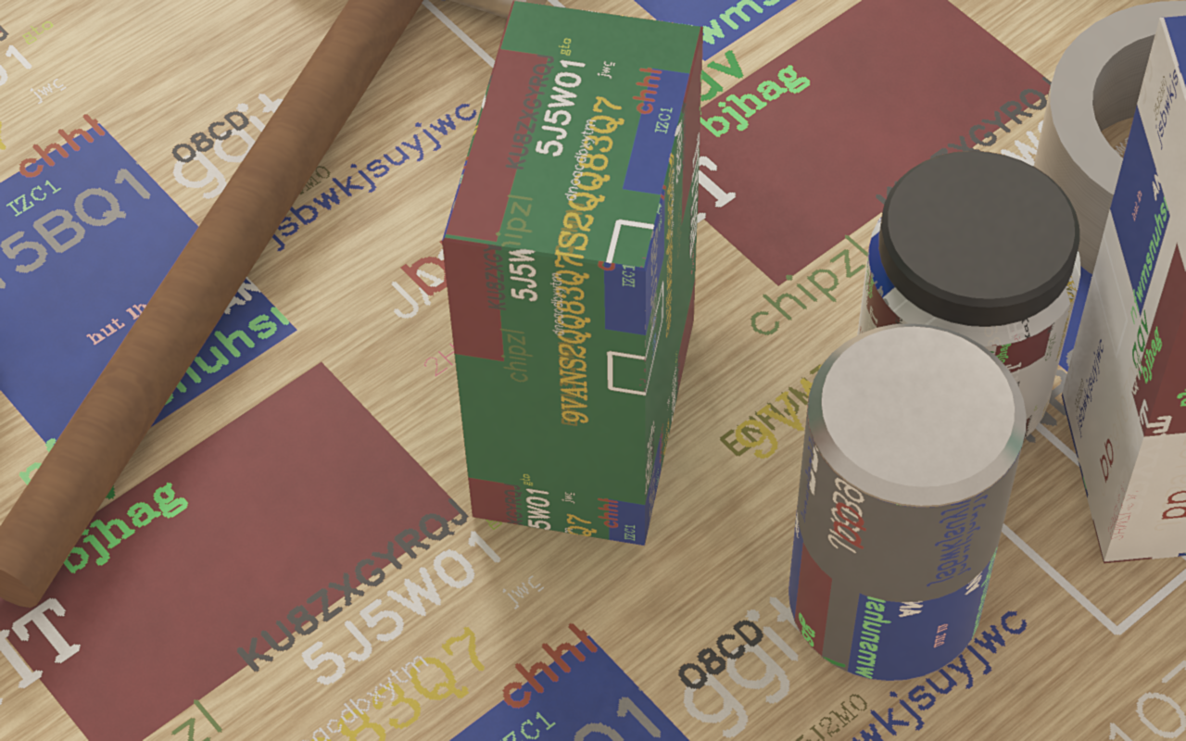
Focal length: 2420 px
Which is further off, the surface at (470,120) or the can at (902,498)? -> The surface at (470,120) is deeper.
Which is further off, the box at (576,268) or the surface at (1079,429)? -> The surface at (1079,429) is deeper.
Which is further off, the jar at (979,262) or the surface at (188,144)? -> The surface at (188,144) is deeper.
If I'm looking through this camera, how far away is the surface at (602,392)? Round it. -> Around 30in.
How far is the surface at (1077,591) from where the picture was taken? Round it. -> 33in or so.
